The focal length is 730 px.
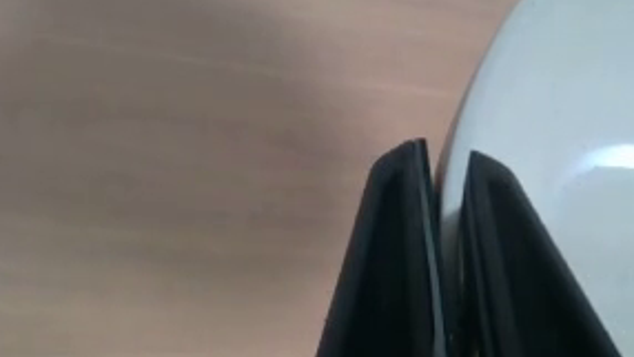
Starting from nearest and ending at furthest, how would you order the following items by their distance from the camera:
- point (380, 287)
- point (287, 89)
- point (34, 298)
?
point (380, 287)
point (34, 298)
point (287, 89)

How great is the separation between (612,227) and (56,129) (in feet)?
0.694

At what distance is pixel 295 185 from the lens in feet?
0.976

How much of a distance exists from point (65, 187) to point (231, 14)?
0.374 feet

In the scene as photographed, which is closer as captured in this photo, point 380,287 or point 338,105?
point 380,287

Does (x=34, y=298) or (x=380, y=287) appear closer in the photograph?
(x=380, y=287)

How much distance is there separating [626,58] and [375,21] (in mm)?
228

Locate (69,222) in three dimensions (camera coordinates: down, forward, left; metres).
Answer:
(0.016, 0.265, 0.087)

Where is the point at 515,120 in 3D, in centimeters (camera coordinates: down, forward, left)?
(-1.1, 13.7, -3.9)

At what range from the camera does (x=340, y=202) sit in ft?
0.979

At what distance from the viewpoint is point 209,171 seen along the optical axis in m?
0.290

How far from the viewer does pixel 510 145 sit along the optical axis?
0.454 ft

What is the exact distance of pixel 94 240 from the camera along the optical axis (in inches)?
10.39

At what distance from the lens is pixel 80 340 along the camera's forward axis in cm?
24.5

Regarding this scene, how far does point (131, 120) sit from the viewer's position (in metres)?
0.294

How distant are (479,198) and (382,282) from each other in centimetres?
2.0

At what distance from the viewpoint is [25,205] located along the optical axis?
10.42 inches

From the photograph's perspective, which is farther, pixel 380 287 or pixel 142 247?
pixel 142 247

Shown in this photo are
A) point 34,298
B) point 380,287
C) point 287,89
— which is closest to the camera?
point 380,287

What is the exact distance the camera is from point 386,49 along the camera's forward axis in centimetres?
35.1

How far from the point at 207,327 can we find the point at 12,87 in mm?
120

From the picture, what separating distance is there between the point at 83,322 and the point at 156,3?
0.490ft

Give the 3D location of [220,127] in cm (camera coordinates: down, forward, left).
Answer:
(-2.1, 30.3, 3.9)
